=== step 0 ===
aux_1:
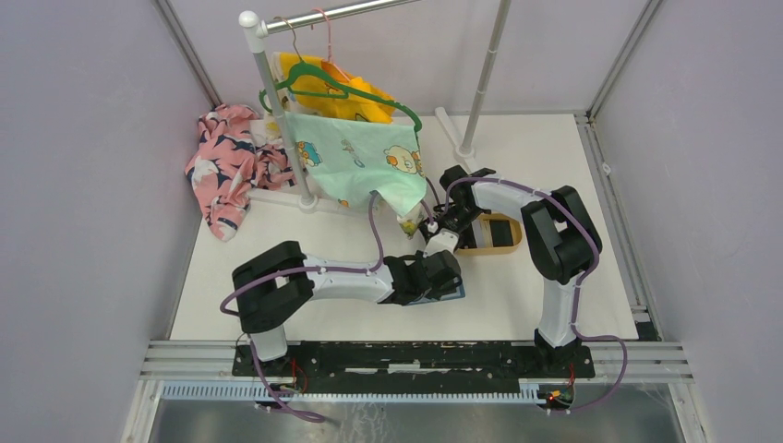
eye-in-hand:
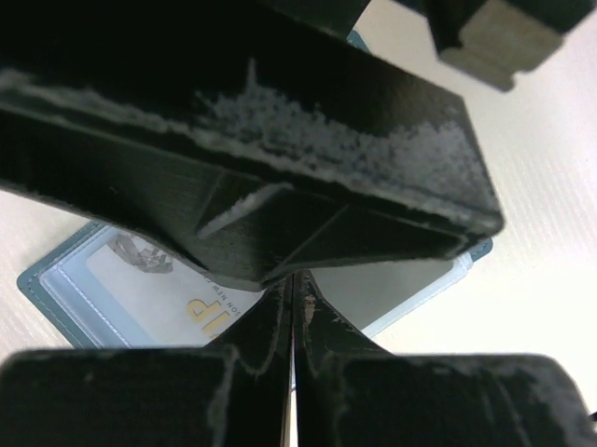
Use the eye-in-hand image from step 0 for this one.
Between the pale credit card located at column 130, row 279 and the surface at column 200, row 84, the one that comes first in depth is the surface at column 200, row 84.
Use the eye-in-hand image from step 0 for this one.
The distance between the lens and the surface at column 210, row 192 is 63 mm.
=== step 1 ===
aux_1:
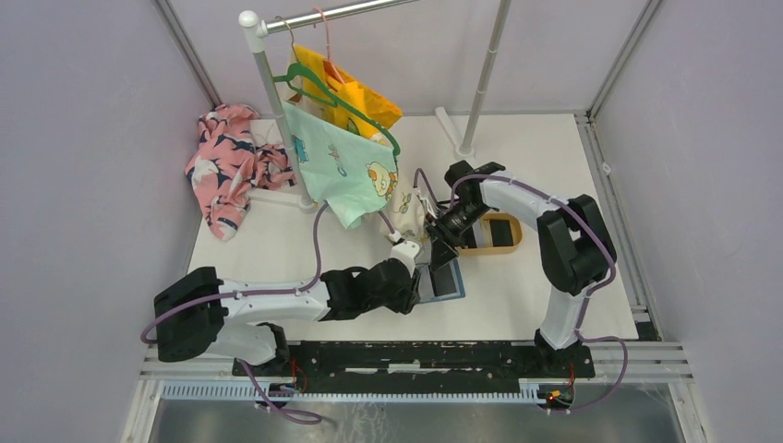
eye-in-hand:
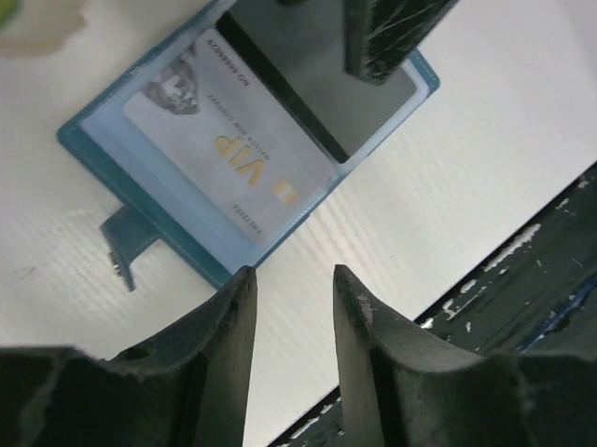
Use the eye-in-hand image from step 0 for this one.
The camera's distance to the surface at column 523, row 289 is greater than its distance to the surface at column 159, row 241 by 92 mm.
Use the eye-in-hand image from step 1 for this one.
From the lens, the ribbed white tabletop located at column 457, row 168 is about 227 mm away.
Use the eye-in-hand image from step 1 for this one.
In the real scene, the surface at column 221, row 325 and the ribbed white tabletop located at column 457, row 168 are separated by 182 mm, point to point.
